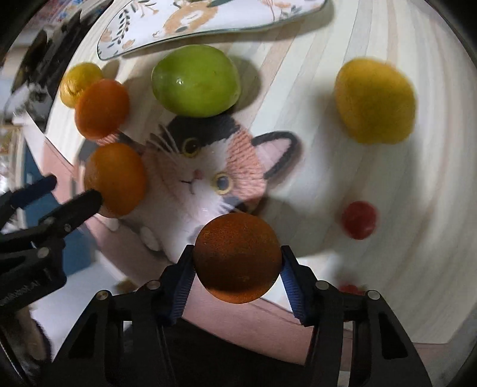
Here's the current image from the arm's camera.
Query: If a vertical crop line were drawn between the lemon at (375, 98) and the green apple, which side, left or right, should you keep to retain the green apple?
Options: left | right
Result: left
Query: Suppose a detector swapped the horizontal pixel positions of the lemon and the green apple, with x growing rightward. Would the x-value it gives the green apple be too large or too small?
Options: too small | too large
Result: too large
